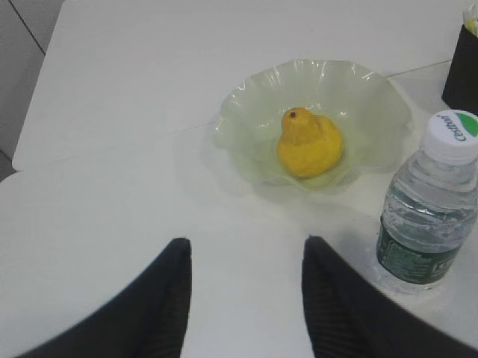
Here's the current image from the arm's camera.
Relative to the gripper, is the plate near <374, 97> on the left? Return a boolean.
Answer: false
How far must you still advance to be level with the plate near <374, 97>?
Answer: About 13.7 in along the axis.
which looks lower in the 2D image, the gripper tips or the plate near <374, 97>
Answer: The gripper tips are lower in the 2D image.
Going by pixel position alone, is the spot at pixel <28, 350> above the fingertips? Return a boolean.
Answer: False.
